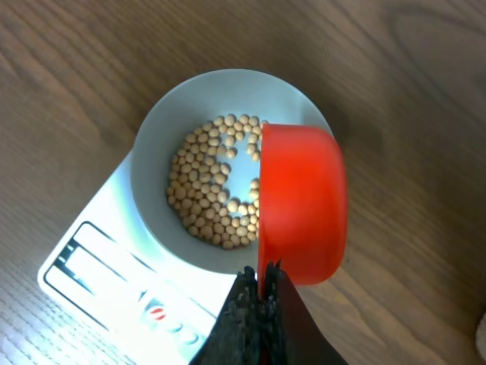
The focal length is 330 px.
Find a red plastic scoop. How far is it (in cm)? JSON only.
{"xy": [303, 186], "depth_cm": 10.7}
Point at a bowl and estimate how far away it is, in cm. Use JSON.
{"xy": [225, 91], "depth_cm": 20.9}
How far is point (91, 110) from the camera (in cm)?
27.0
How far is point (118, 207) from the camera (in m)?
0.240
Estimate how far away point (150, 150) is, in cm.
19.9
